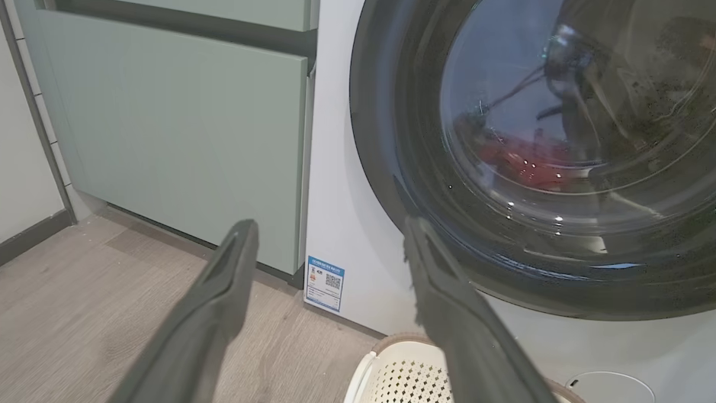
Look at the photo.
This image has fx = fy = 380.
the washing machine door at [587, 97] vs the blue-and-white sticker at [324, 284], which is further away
The blue-and-white sticker

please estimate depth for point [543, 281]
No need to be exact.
About 45 centimetres

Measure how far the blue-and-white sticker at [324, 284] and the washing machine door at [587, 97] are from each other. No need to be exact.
About 48 centimetres

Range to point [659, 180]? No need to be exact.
About 40 centimetres

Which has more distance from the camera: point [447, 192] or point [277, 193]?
Point [277, 193]

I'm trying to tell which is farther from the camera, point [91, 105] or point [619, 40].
Point [91, 105]

